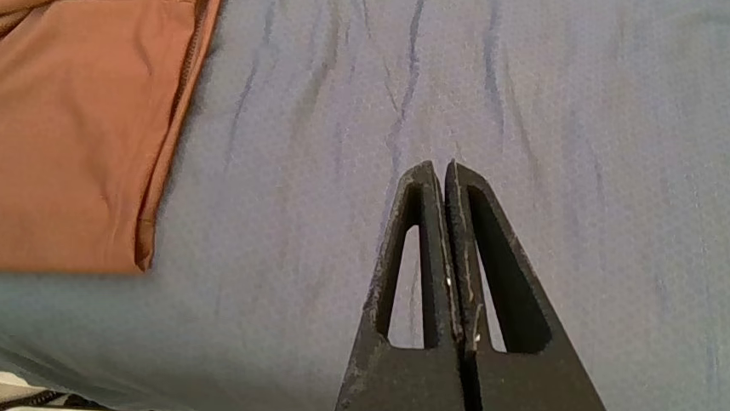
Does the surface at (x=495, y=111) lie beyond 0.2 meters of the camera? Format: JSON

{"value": true}

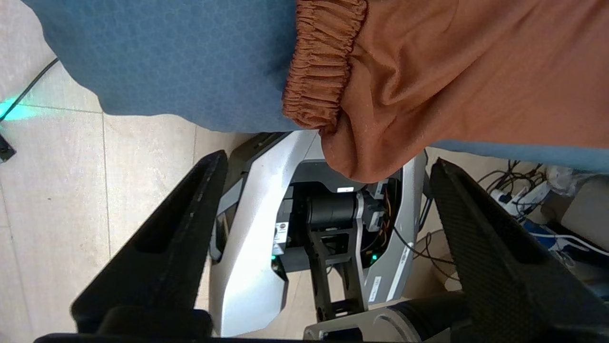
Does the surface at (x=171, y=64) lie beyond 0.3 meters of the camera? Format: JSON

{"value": false}

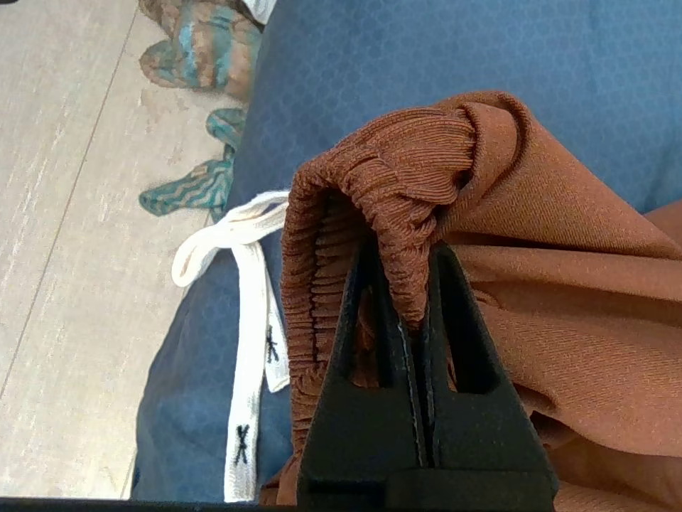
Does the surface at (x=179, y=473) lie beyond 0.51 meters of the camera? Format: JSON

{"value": false}

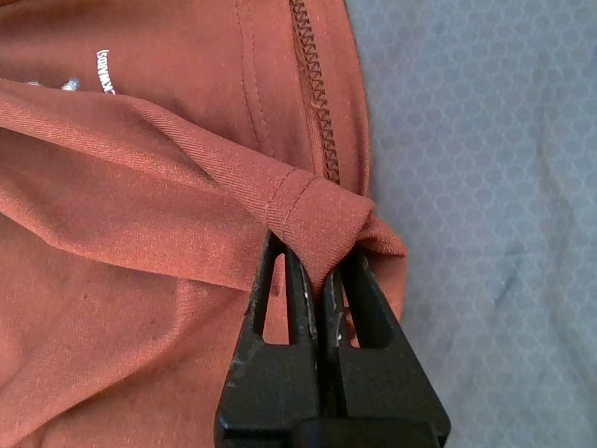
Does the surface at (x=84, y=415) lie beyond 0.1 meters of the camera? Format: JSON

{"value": true}

